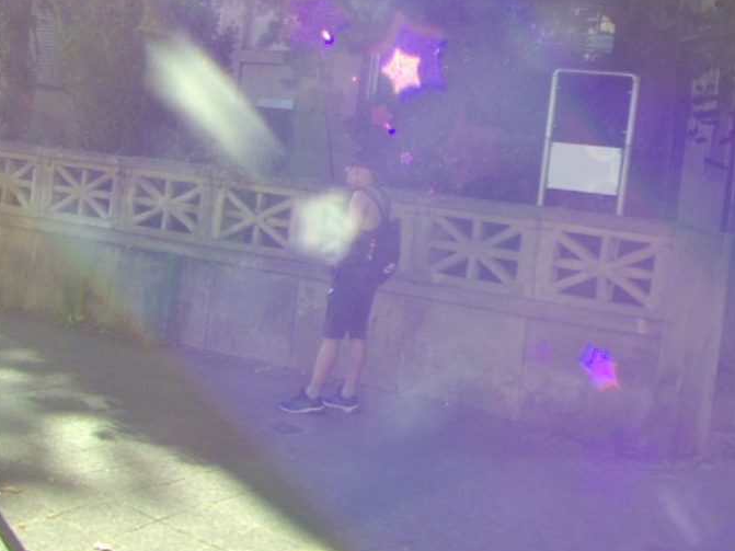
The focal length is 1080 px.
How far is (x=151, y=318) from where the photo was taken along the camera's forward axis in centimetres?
859

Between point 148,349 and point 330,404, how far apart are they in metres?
2.10

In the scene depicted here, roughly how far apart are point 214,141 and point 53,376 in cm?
506

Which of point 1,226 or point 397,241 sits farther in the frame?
point 1,226

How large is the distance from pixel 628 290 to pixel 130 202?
4.26m

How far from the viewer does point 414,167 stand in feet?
34.5

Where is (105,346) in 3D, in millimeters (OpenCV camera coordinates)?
(-2011, 522, 8586)

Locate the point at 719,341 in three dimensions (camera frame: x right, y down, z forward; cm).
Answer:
(220, 39, 662)

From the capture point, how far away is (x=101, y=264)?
358 inches

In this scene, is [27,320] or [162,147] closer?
[27,320]

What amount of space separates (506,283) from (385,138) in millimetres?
3848

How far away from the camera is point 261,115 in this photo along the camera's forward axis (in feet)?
43.4

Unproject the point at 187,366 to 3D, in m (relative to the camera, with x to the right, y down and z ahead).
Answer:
(-1.31, 0.64, 8.11)

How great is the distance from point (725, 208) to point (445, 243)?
5963mm

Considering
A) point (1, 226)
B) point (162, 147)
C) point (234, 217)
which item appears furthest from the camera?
point (162, 147)

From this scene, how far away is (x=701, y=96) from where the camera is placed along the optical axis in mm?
10050

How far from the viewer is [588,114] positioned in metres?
9.59

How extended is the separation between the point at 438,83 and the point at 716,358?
4.86 meters

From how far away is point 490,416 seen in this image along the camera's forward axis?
7230mm

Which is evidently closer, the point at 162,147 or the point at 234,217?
the point at 234,217

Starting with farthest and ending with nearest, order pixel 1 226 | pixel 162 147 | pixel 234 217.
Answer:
pixel 162 147 > pixel 1 226 > pixel 234 217

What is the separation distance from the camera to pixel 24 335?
28.1 ft

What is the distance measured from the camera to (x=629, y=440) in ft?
22.1
